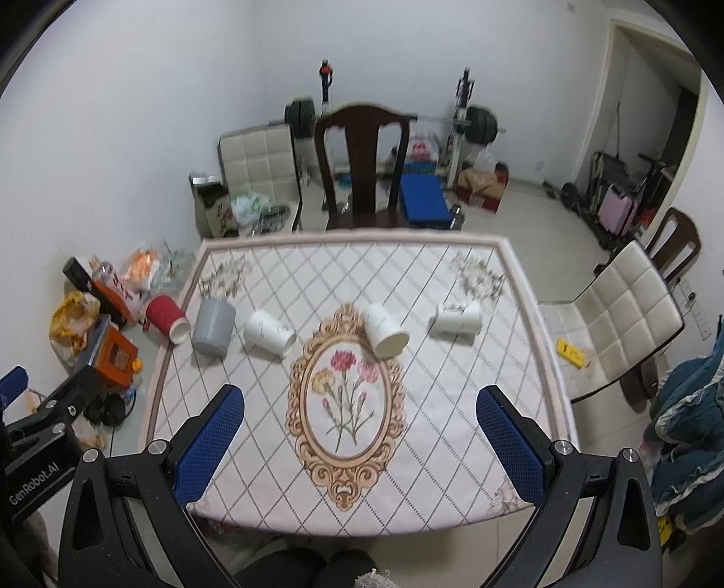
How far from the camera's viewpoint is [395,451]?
1.416 feet

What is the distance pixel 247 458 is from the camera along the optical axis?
0.418 m

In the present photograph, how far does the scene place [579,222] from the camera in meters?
2.089

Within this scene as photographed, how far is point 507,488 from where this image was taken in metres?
0.373

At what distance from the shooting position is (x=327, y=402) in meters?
0.485

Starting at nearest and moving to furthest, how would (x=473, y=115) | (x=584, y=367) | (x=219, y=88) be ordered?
(x=584, y=367) → (x=219, y=88) → (x=473, y=115)

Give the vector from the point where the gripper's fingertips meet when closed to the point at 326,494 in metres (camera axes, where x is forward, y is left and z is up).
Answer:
(0.258, 0.056, -0.274)

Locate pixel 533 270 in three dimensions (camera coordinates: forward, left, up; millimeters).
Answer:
(1665, -1212, 262)

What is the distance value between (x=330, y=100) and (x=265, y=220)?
4.178 feet

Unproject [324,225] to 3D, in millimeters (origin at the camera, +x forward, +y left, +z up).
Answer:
(1878, 244, 576)

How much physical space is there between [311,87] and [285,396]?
2160mm

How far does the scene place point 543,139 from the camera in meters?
1.868

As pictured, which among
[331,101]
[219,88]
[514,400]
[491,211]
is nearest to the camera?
[514,400]

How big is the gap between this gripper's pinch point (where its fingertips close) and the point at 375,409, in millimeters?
377

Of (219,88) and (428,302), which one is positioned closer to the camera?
(428,302)

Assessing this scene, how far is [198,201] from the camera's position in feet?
3.371

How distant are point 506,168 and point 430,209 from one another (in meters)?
1.111

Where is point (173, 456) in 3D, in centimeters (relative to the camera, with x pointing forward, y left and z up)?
(6.1, 5.6, -4.5)

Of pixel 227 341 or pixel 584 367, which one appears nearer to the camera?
pixel 227 341

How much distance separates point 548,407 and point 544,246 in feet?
6.127

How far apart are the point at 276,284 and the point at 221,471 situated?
434 mm

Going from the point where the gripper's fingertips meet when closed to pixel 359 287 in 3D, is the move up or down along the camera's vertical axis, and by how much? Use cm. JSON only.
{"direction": "up", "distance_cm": 8.3}

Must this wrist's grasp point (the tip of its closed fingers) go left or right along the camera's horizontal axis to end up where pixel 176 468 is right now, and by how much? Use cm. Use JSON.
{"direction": "left", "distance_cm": 5.4}

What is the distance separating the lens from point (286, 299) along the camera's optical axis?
620 mm

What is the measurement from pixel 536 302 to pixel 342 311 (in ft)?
1.585

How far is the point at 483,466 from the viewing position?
0.404 meters

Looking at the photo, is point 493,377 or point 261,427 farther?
point 493,377
